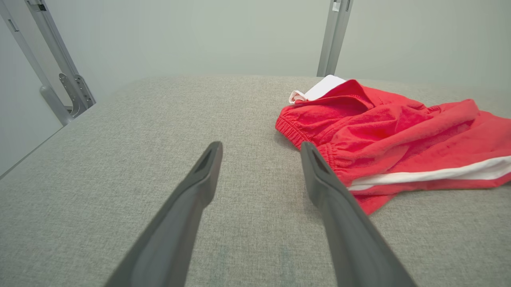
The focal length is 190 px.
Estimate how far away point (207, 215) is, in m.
0.17
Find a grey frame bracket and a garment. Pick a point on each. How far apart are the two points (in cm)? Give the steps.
Grey frame bracket: pixel (339, 10), depth ≈ 61.6 cm
Garment: pixel (398, 146), depth ≈ 17.8 cm
Offset across the image ≈ 43.6 cm
Depth offset = 61.6 − 17.8 = 43.8 cm
Distance = √(offset across the image² + depth offset²) = √(43.6² + 43.8²) = 61.8 cm
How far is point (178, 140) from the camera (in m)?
0.25
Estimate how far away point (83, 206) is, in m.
0.18
